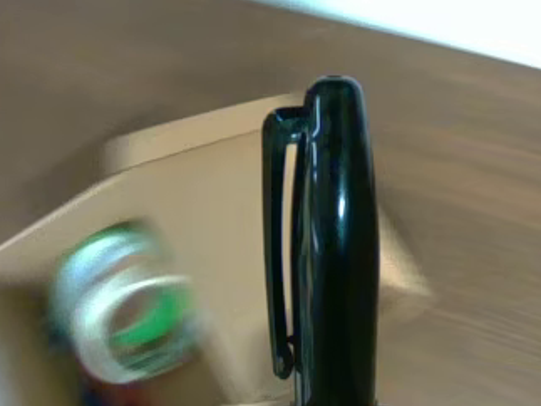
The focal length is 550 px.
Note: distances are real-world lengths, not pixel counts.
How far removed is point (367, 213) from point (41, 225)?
1.249 ft

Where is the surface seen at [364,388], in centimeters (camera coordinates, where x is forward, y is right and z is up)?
(7.7, 1.4, -2.7)

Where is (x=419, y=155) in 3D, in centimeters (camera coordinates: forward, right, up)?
(47.4, 13.3, 4.2)

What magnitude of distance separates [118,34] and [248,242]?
0.312m

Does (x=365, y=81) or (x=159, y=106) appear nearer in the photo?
(x=365, y=81)

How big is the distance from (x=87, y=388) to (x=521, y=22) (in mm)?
473

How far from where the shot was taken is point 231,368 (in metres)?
0.355

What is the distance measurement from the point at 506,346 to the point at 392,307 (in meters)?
0.096

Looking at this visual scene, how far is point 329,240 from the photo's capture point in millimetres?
71

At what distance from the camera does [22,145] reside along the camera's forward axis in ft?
1.849

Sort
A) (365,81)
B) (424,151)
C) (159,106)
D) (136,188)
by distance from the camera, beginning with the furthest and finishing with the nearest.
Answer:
(159,106) → (365,81) → (424,151) → (136,188)

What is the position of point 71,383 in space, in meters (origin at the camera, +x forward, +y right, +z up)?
(0.461, -0.162, -0.149)

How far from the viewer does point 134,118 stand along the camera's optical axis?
54.7 centimetres

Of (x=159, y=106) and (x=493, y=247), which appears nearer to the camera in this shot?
(x=493, y=247)

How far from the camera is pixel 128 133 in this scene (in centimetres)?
54.3

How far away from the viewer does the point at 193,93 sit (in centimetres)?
54.3

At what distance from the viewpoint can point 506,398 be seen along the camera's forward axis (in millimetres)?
396

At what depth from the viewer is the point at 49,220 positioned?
40.6 cm

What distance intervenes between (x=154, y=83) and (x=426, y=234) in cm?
30.1

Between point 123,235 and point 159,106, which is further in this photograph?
point 159,106

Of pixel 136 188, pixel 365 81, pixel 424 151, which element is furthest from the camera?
pixel 365 81

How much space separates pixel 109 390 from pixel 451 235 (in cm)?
31.5

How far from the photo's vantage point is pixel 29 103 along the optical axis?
1.897 ft
